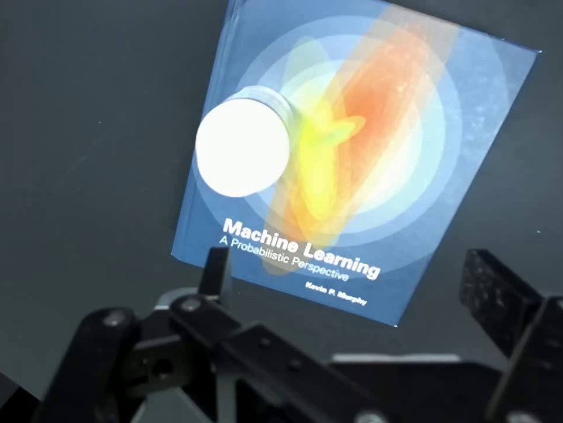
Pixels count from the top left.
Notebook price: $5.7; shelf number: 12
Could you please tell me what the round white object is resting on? The round white object is on top of a blue book.
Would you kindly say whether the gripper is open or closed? It is open.
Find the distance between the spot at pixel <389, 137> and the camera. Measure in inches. The depth is 13 in.
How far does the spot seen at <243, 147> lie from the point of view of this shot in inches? 9 in or so.
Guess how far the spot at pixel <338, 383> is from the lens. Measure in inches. Roughly 3 in.
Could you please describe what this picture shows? A black gripper is above a dark surface holding a blue machine learning book with a colourful cover and a round, white-topped object on it.
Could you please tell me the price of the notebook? $5.7
